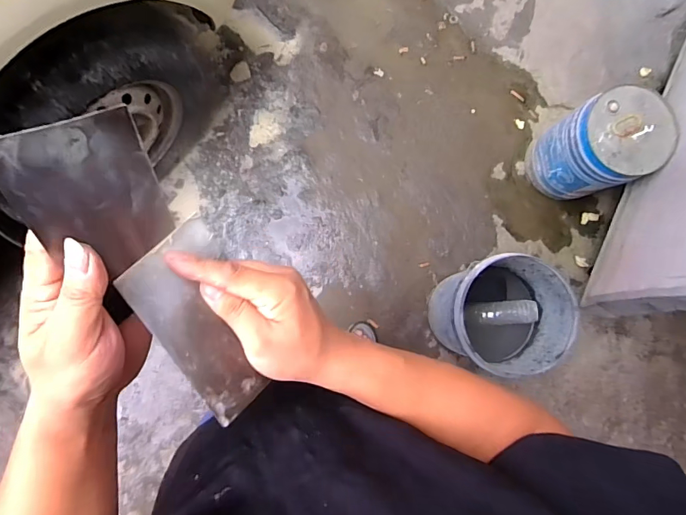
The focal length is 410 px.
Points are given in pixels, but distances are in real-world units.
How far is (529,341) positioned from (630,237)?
0.42 m

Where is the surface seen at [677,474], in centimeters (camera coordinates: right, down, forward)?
(24.1, 15.6, 29.8)

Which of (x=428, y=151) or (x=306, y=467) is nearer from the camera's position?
(x=306, y=467)

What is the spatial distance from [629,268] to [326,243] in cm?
89.4

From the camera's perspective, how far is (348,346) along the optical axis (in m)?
0.33

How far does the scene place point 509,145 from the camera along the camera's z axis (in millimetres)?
1532

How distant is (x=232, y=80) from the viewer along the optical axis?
4.792ft

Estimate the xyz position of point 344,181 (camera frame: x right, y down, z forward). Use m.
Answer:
(0.004, -0.266, 1.441)

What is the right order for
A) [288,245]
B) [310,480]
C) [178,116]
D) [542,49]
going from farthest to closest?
[542,49] → [288,245] → [178,116] → [310,480]

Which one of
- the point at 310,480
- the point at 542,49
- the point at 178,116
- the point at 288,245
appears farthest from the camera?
the point at 542,49

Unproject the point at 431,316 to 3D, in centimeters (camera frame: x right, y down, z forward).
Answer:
(29.5, 19.6, 138.3)

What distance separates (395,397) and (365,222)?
3.664 feet

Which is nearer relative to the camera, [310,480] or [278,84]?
[310,480]

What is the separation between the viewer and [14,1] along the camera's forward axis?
62.7 centimetres

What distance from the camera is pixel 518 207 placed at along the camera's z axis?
1493 millimetres

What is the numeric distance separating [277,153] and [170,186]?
0.38 metres

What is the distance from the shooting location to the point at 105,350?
0.24 metres

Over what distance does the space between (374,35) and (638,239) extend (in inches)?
43.81

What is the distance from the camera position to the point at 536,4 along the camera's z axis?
1.62 m

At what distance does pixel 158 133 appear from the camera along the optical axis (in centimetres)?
118.2

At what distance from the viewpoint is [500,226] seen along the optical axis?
1.48 meters

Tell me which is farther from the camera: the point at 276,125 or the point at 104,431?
the point at 276,125

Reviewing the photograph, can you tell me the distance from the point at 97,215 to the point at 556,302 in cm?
115.8
